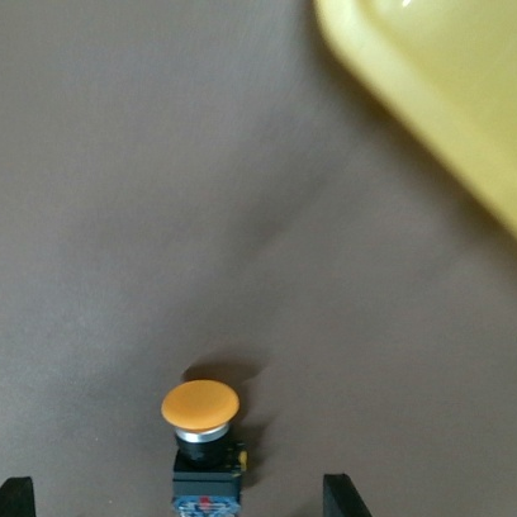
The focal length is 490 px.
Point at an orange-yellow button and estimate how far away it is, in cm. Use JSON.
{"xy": [197, 406], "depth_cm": 24.7}
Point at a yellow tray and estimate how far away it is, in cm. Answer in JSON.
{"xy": [503, 82], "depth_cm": 20.5}
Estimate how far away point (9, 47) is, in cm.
22.2
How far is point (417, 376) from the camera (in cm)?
25.4
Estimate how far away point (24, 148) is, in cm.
23.7
